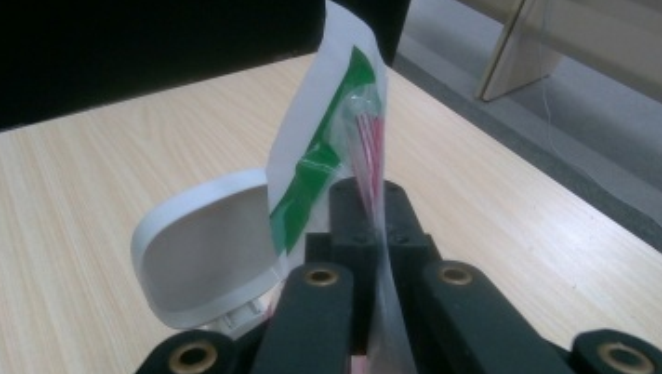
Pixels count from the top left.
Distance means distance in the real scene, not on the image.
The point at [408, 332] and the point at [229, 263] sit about 12 cm from each other.
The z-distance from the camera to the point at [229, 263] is 18 cm.
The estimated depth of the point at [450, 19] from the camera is 256 cm.
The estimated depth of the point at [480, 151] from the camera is 49 cm.
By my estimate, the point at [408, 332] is 7 cm from the camera.
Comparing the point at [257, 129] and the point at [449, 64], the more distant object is the point at [449, 64].
